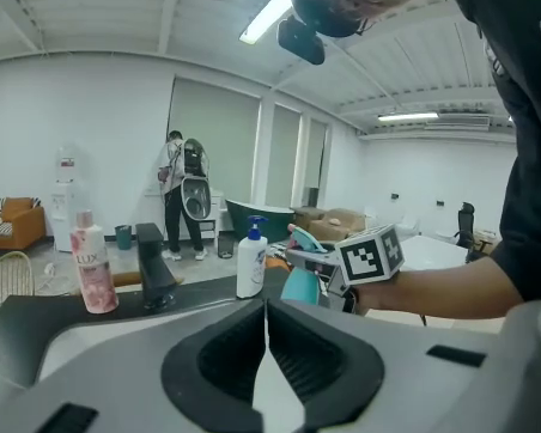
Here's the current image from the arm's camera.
[request] The bottle at 301,284 and the point at 119,230: which is further from the camera?
[reply] The point at 119,230.
[request] From the viewpoint of this shot, is the point at 154,205 under 400 centimeters away?
[reply] Yes.
[request] Depth-wise, the point at 368,115 or the point at 272,83: which comes first?
[reply] The point at 272,83.
[request] From where this photo was taken, how far away is the point at 243,128? No need to be exact.
[reply] 290 centimeters.
[request] Tell me which of the point at 245,166 and the point at 291,169 is more distant from the lens.
[reply] The point at 291,169.
[request] How far is the point at 272,83 located from the bottle at 301,284? No need to be exact.
[reply] 332 centimeters.
